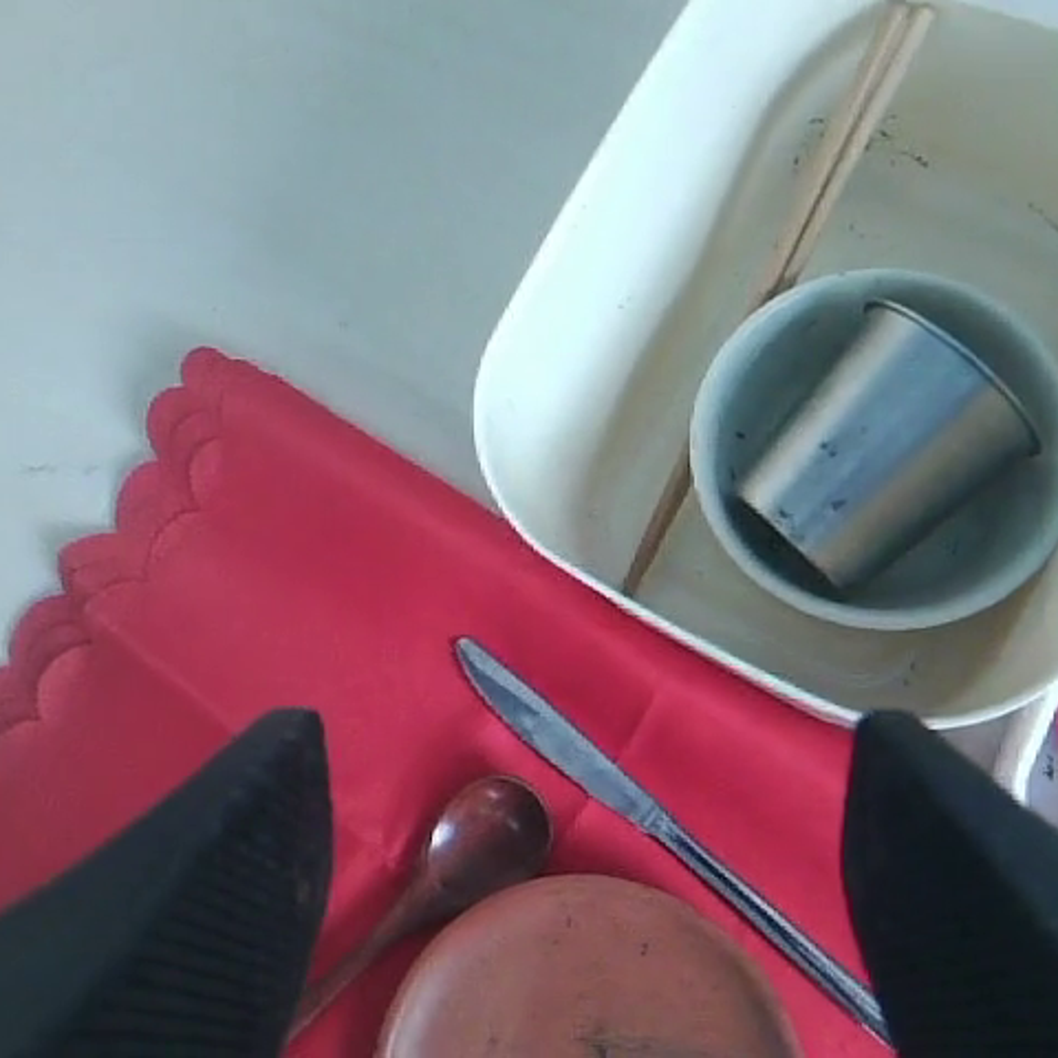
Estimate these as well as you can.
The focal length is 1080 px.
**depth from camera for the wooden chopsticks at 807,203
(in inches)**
Approx. 17.8 inches.

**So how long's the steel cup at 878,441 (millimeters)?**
Approx. 82 millimeters.

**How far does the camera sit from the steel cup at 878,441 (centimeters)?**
Approx. 34.8 centimeters.

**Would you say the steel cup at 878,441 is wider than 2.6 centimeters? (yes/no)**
Yes.

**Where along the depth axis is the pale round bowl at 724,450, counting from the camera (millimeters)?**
Approx. 390 millimeters.

